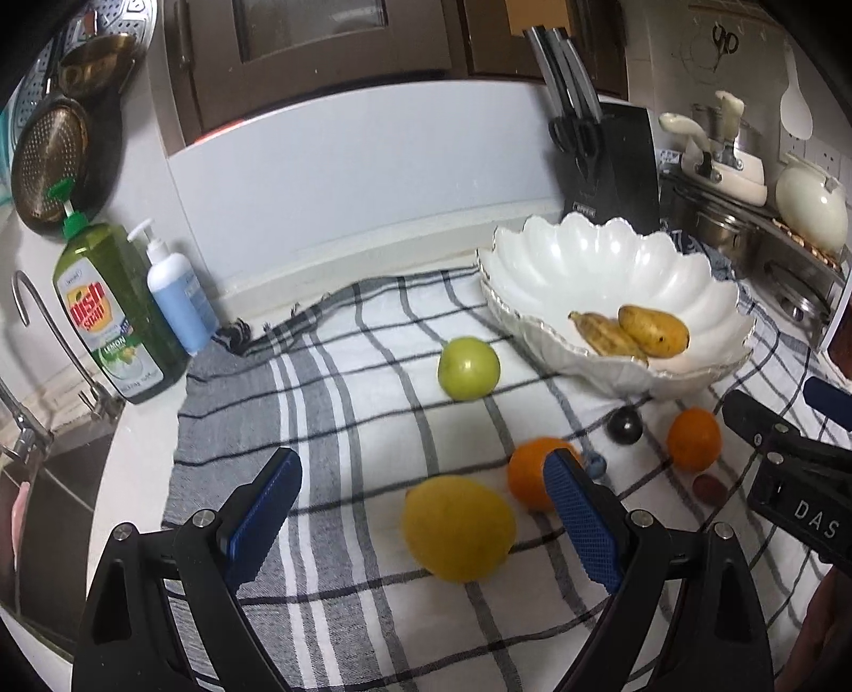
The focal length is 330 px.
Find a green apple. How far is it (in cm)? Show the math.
Position in the image: (468, 366)
Edge pixels: (437, 368), (500, 368)
Size in the image = 500 - 437 = 63 px
Actual size ≈ 4.6 cm
Distance = focal length × actual size / size in the image = 330 × 4.6 / 63 = 24.1 cm
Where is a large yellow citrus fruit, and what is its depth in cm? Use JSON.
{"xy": [457, 525], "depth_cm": 13.9}
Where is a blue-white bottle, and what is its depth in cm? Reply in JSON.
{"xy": [173, 282], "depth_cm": 28.1}
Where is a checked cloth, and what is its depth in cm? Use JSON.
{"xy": [341, 385], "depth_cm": 28.6}
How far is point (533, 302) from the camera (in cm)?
32.6
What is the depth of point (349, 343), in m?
0.328
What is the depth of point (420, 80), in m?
0.304
